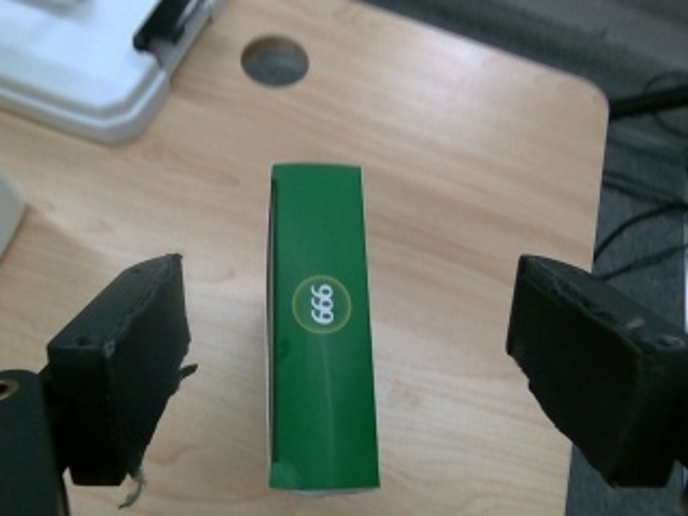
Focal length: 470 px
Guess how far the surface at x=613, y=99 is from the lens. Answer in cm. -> 119.9
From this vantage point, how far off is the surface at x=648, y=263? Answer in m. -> 1.101
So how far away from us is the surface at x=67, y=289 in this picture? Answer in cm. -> 25.2
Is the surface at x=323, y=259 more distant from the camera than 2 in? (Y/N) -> Y.
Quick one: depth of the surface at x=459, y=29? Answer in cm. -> 127.5
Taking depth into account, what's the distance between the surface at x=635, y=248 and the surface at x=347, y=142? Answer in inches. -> 40.6
